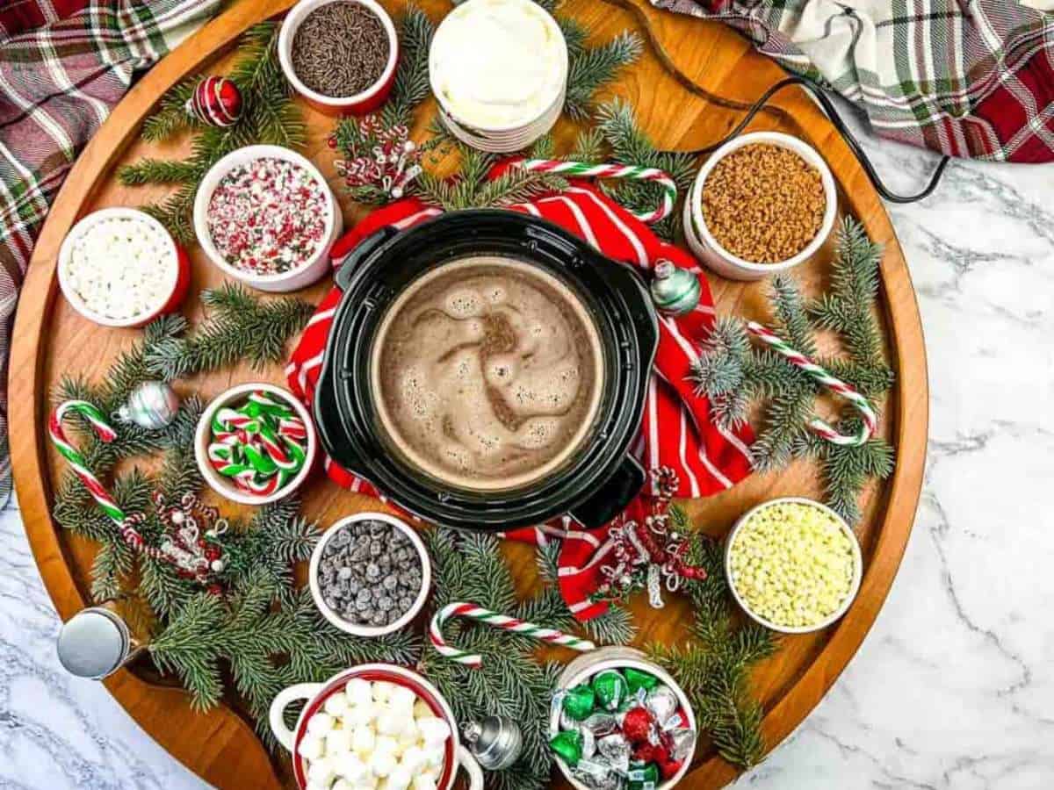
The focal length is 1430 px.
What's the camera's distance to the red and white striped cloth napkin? 38.5 inches
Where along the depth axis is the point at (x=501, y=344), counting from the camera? 35.9 inches
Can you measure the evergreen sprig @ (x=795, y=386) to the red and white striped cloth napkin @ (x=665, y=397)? 3.5 inches
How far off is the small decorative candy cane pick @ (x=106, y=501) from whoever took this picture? 37.9 inches
